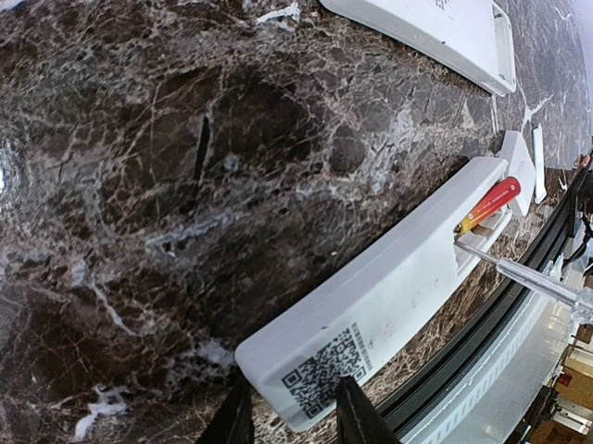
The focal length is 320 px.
**How far does pixel (x=485, y=315) lie from the point of view of this shot?**
Somewhere near 0.194 m.

**Say the depth of pixel (x=510, y=204).**
It's about 0.174 m away.

**What distance separates pixel (x=282, y=74) from pixel (x=510, y=204)?**
Looks like 0.174 m.

**How far off is pixel (x=471, y=307) from whoever took this picture?**
It's 0.175 m away.

**Tell me the distance between the camera and pixel (x=282, y=74).**
Somewhere near 0.088 m.

